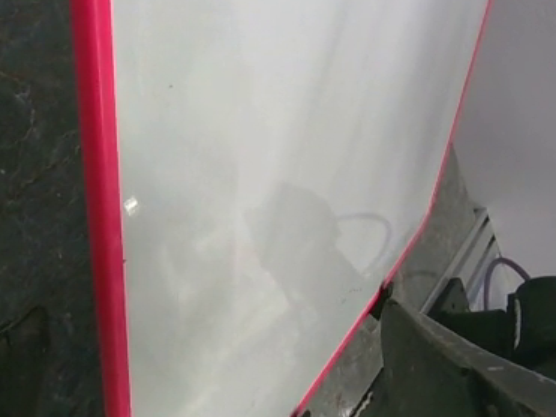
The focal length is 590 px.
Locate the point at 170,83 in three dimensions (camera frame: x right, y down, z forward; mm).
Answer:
(-24, -27, 128)

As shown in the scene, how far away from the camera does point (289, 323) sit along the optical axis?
0.272 meters

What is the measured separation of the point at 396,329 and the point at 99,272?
7.0cm

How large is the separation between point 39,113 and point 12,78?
1.9cm

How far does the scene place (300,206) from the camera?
0.234 m

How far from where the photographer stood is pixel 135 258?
137 mm

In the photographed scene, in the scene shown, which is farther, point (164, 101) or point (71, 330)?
point (71, 330)

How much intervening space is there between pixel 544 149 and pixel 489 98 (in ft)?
0.314

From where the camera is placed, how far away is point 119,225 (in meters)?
0.127

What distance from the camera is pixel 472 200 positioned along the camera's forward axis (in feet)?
2.705

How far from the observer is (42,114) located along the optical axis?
27.2 centimetres

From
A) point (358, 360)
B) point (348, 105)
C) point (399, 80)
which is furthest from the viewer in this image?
point (358, 360)

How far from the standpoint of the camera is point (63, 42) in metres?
0.292

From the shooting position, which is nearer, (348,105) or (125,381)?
(125,381)

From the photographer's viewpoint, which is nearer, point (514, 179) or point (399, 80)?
point (399, 80)

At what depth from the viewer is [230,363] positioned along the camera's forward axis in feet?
0.718

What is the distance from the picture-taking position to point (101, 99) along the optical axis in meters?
0.109

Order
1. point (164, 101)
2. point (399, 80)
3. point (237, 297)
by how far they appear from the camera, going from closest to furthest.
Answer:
point (164, 101)
point (237, 297)
point (399, 80)

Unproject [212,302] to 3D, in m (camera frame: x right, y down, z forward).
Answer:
(-0.021, 0.030, 0.187)

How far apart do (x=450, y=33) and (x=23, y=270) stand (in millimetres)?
285

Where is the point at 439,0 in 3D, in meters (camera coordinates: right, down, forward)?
(0.084, -0.109, 0.324)

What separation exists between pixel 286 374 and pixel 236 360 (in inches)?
3.06

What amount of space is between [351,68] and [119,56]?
138mm
